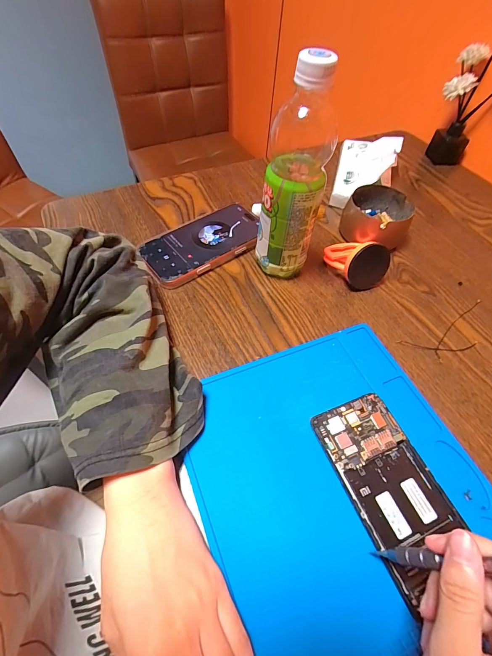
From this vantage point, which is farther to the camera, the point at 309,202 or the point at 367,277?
the point at 367,277

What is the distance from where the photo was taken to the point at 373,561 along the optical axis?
0.23 m

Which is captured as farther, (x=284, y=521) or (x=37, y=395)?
(x=37, y=395)

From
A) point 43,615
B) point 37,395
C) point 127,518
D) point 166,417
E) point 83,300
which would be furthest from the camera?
point 37,395

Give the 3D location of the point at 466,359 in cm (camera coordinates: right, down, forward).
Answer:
(23.6, 3.4, 34.1)

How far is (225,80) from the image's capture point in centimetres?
118.5

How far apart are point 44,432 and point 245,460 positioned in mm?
364

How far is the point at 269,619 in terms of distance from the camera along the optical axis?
214 millimetres

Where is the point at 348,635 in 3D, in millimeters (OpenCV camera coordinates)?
(67, 201, 209)

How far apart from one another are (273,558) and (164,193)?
1.560 ft

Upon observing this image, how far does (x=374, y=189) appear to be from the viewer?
44.3 cm

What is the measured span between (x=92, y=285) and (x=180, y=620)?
24.7cm

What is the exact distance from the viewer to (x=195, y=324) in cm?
34.7

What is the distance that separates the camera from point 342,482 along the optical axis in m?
0.26

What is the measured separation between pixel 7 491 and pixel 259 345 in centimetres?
40.9

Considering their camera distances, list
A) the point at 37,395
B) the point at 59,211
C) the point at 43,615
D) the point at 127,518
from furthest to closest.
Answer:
the point at 37,395, the point at 59,211, the point at 43,615, the point at 127,518

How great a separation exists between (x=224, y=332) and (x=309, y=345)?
0.09 meters

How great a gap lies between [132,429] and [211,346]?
0.13 meters

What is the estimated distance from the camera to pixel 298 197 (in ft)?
0.99

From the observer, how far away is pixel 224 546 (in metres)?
0.24

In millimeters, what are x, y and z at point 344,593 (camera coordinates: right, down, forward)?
(69, 184, 222)

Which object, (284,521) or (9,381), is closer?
(284,521)

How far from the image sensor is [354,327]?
0.35 metres
